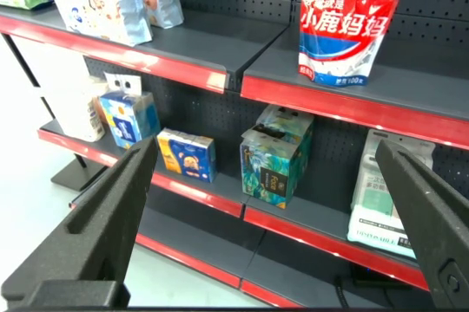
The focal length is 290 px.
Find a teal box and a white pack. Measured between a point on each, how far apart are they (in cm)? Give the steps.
Teal box: at (128, 109), depth ≈ 80.7 cm
White pack: at (375, 230), depth ≈ 67.7 cm
Gap across the image ≈ 71.2 cm
Depth gap = 80.7 - 67.7 = 13.0 cm
Distance = sqrt(gap across the image^2 + depth gap^2) = sqrt(71.2^2 + 13.0^2) = 72.4 cm
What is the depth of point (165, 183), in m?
0.858
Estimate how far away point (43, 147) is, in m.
1.679
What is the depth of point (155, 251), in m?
1.146
